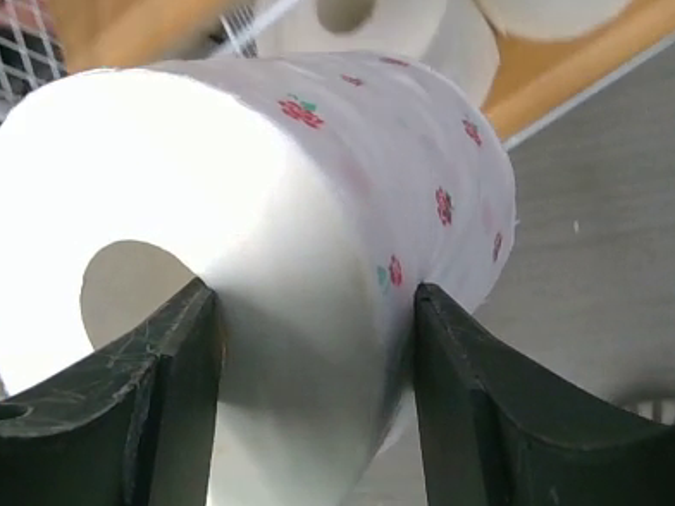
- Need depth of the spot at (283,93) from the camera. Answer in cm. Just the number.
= 13.1
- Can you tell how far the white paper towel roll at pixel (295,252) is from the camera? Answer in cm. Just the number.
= 12.0
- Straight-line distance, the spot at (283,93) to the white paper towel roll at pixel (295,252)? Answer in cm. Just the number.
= 3.3
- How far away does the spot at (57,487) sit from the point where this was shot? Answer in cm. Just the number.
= 5.9
